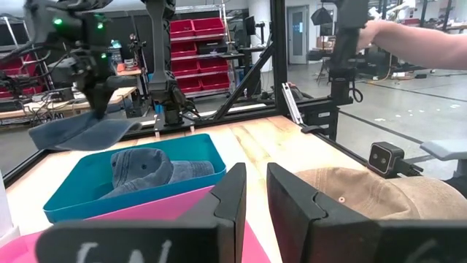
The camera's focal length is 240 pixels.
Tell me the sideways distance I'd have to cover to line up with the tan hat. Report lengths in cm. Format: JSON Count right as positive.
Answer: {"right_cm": 21.5}
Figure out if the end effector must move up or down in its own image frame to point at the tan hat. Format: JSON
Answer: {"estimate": "down"}
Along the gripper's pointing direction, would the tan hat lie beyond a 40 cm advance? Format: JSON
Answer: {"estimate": false}
